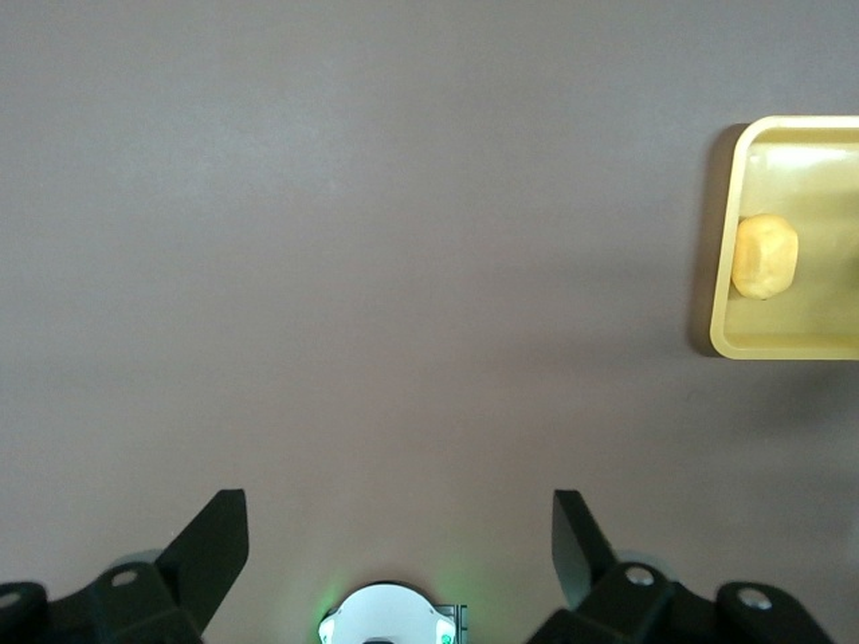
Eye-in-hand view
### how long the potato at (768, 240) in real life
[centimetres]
approximately 9.0 cm

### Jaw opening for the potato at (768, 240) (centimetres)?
approximately 6.4 cm

